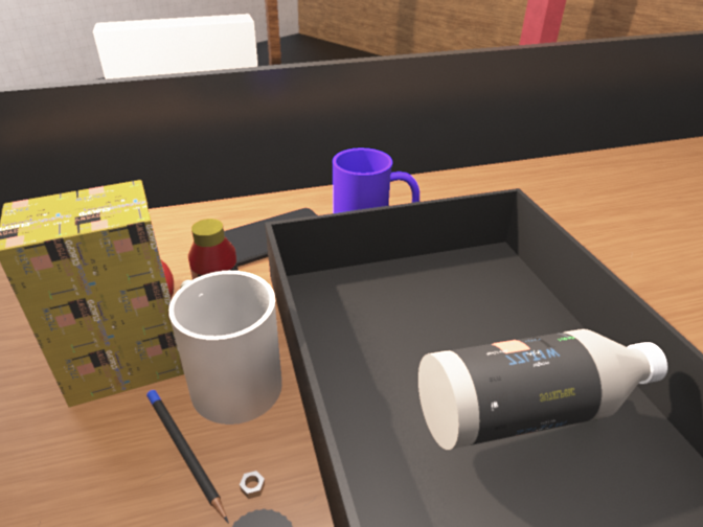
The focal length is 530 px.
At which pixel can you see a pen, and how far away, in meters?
(187, 454), 0.411 meters

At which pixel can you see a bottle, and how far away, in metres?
(530,385), 0.362 metres

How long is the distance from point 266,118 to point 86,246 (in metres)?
0.54

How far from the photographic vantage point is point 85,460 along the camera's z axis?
1.358 ft

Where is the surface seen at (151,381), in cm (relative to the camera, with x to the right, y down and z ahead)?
(-18.2, 10.7, 47.4)

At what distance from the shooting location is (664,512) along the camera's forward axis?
39.0 cm

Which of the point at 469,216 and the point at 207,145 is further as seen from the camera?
the point at 207,145

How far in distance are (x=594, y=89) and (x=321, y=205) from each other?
626 millimetres

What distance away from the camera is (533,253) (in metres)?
0.61

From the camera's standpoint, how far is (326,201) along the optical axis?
2.452 feet

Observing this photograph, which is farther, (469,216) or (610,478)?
(469,216)

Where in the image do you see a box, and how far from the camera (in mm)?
[92, 289], 399 mm

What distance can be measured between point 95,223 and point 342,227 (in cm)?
27.0

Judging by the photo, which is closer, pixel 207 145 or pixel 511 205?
pixel 511 205

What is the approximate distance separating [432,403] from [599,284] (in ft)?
0.76

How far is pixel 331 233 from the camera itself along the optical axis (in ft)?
1.92

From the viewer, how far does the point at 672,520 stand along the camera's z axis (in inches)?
15.18

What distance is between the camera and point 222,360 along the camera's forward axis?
0.40 metres

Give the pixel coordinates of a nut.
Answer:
[249, 479]

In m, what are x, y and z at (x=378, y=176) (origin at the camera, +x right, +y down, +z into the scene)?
(0.029, -0.097, 0.590)

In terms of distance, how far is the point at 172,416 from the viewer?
449mm
